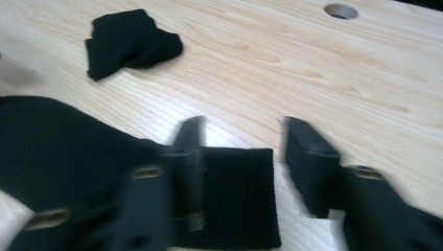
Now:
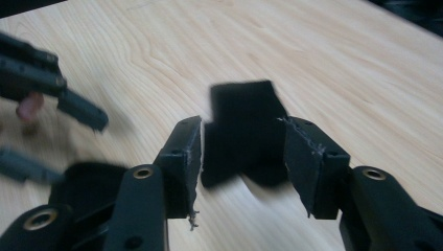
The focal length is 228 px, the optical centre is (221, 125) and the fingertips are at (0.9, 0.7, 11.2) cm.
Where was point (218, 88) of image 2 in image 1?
[97, 20]
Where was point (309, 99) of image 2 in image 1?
[179, 18]
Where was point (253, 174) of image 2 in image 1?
[134, 65]
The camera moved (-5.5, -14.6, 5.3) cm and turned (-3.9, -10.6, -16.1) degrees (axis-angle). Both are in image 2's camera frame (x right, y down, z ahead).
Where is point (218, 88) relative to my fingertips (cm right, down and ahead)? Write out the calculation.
Same point in image 1: (97, 20)
Lens distortion: small
With the camera's turn undone = (97, 20) rotated by (3.9, 10.6, 16.1) degrees = (177, -15)
Disparity in y = -15 - 88 = -103 px
Pixels from centre = -15 - 125 = -140 px
Depth = (focal length · move down - pixels from centre · move ahead) / disparity = (228 · (-14.6) - (-140) · 5.3) / (-103) = (-3328.8 - (-742)) / (-103) = -2586.8 / (-103) = 25.1 cm
Right of the camera = (x - centre x) · depth / focal length = (218 - 221) · 25.1 / 228 = -0.3 cm
Down from the camera = (y - centre y) · depth / focal length = (88 - 125) · 25.1 / 228 = -4.1 cm
From the fingertips = (right, down, depth) - fingertips = (-0.3, -4.1, 25.1) - (0.9, 0.7, 11.2) = (-1.2, -4.8, 13.9) cm
Between the fingers? no
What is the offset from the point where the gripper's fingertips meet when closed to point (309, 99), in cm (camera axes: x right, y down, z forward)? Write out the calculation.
Same point in image 1: (179, 18)
Lens distortion: small
With the camera's turn undone = (179, 18) rotated by (3.9, 10.6, 16.1) degrees = (255, -3)
Disparity in y = -3 - 99 = -102 px
Pixels from centre = -3 - 125 = -128 px
Depth = (focal length · move down - pixels from centre · move ahead) / disparity = (228 · (-14.6) - (-128) · 5.3) / (-102) = (-3328.8 - (-678.4)) / (-102) = -2650.4 / (-102) = 26.0 cm
Right of the camera ≈ 10.2 cm
Down from the camera ≈ -2.9 cm
From the fingertips = (right, down, depth) - fingertips = (10.2, -2.9, 26.0) - (0.9, 0.7, 11.2) = (9.3, -3.6, 14.8) cm
Between the fingers? no
